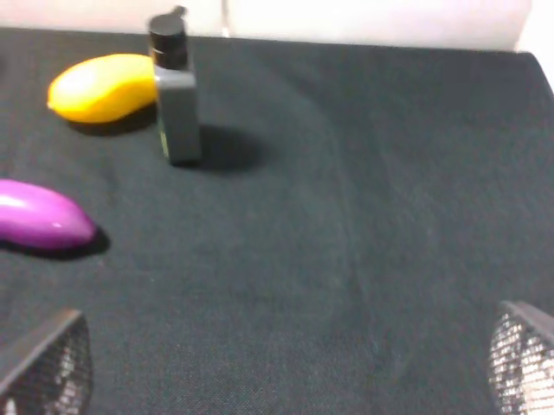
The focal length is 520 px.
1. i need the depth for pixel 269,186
roughly 0.505 m
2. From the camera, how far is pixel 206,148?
roughly 0.531 m
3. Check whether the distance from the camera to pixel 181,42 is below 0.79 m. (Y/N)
Y
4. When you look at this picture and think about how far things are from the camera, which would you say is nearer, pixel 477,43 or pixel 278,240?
pixel 278,240
